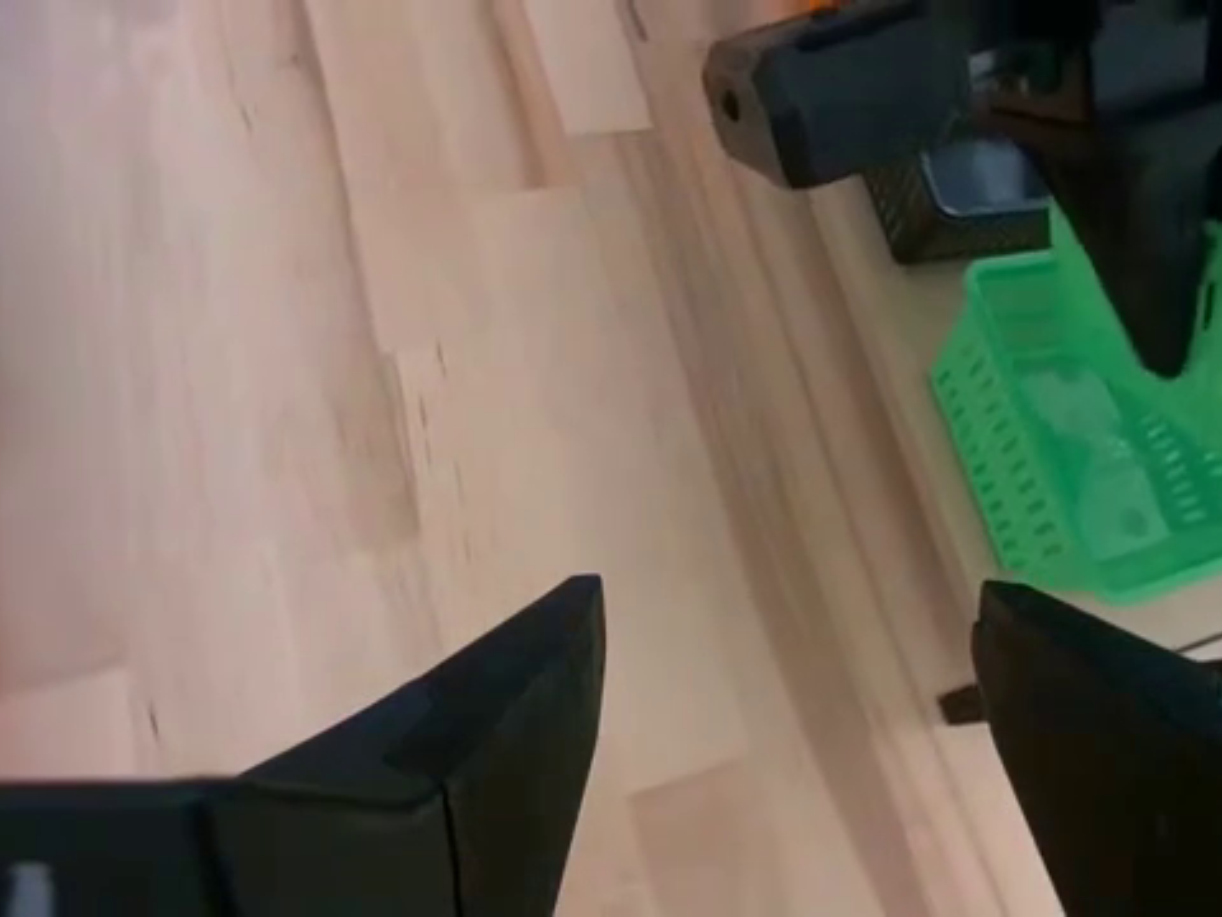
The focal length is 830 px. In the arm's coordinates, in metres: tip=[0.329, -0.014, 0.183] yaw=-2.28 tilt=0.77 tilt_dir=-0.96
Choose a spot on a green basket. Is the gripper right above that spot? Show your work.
Green basket: pixel (1075, 538)
Spot straight below the gripper: (620, 725)
Offset right in the image ≈ 0.121 m
Offset up in the image ≈ 0.049 m
Image right, in the arm's axes = (cos(yaw), sin(yaw)) = (cos(-2.28), sin(-2.28)) = (-0.651, -0.759)
Image up, in the arm's axes = (-sin(yaw), cos(yaw)) = (0.759, -0.651)
Move = offset right × image right + offset up × image up = 0.121 × (-0.651, -0.759) + 0.049 × (0.759, -0.651) = (-0.042, -0.124) m
Goal = tip + move = (0.329, -0.014) + (-0.042, -0.124) = (0.287, -0.138) m
Distance to move = √((-0.042)² + (-0.124)²) = 0.131 m
Lined up (within 0.02 m)? 0.131 ≥ 0.02, so no
